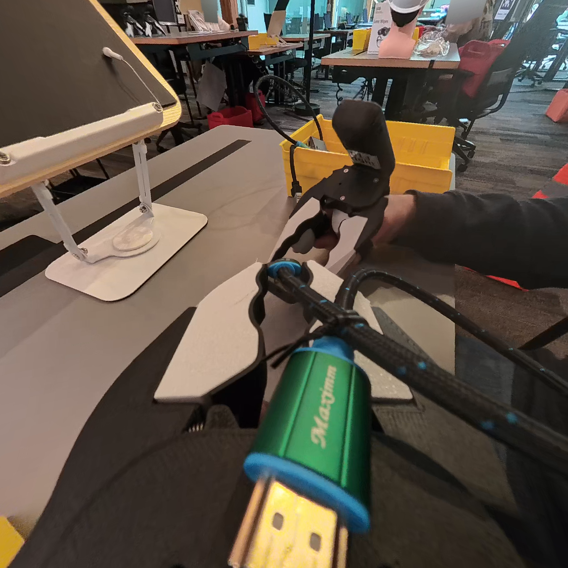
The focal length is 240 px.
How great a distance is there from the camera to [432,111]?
2.318 metres

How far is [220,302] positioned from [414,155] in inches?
23.30

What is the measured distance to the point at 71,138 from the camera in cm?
24.5

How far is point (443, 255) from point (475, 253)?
38mm

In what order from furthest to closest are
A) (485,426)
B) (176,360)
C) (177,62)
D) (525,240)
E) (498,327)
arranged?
(177,62)
(498,327)
(525,240)
(176,360)
(485,426)

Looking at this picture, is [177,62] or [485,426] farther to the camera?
[177,62]

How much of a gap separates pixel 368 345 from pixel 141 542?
0.056 m

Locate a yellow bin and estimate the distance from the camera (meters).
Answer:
[418,153], 0.509 meters

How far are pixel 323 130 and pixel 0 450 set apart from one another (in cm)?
71.0

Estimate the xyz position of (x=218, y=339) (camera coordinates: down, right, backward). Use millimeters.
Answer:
(19, -22, -79)

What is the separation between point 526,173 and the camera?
6.787ft

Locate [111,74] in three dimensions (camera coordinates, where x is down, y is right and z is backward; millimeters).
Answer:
(-272, -224, -309)

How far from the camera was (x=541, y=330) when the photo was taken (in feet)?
3.458

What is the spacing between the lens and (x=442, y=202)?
31.3 centimetres

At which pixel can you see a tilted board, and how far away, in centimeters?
(61, 77), 26.9 centimeters

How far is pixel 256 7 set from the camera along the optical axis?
493.7 centimetres

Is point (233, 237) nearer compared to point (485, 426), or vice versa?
point (485, 426)

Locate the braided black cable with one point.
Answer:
(399, 353)

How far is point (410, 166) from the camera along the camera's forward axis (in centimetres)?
35.8

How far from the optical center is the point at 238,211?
472mm
